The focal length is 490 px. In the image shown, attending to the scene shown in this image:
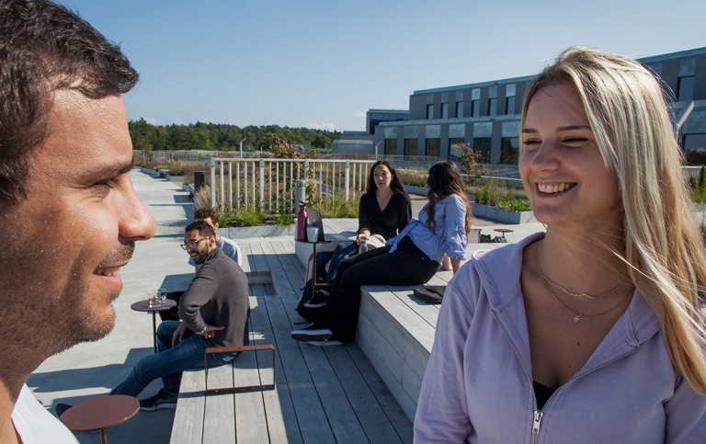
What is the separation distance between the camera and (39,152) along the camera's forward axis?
0.63 metres

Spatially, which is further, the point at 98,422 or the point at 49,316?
the point at 98,422

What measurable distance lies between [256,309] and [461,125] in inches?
1846

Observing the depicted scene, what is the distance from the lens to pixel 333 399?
3.49 meters

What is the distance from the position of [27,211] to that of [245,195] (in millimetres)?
10938

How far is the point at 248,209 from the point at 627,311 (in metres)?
10.4

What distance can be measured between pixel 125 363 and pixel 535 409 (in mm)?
4657

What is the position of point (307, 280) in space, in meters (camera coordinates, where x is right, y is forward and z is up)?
(-0.52, 5.67, -0.68)

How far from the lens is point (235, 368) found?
384 cm

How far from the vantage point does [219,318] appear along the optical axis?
12.7 ft

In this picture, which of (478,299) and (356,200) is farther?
(356,200)

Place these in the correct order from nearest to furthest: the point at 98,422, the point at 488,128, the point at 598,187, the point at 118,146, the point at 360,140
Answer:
the point at 118,146, the point at 598,187, the point at 98,422, the point at 488,128, the point at 360,140

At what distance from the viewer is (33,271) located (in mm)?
634

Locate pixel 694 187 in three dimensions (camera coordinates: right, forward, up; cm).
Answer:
(1207, 1738, 123)

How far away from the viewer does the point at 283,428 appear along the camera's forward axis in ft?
10.3

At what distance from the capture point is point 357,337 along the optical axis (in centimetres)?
454

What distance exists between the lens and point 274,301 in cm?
579

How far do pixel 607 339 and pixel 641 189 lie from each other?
452mm

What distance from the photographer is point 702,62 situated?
34.3 meters

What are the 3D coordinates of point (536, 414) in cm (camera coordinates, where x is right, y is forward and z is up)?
(53, 142, -55)

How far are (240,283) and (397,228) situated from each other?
9.42 ft

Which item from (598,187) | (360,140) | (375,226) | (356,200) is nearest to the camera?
(598,187)

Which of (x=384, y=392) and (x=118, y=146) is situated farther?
(x=384, y=392)
